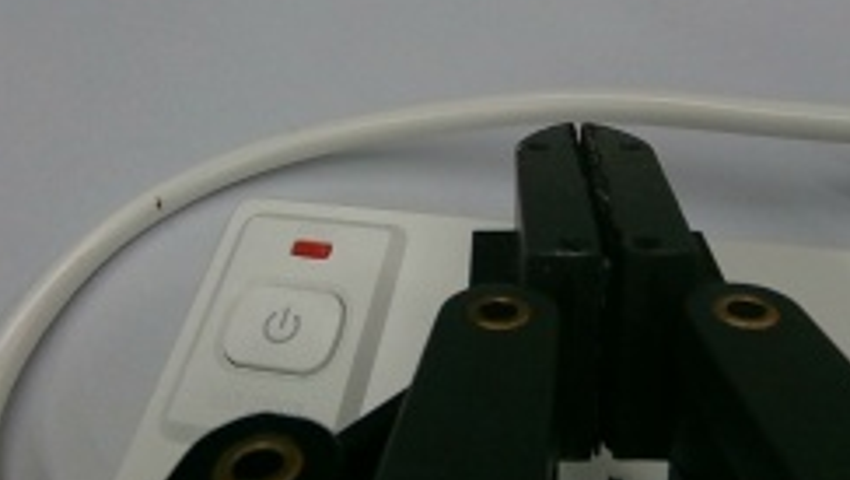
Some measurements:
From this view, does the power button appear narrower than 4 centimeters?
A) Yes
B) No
A) Yes
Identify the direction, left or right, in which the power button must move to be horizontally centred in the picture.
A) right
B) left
A) right
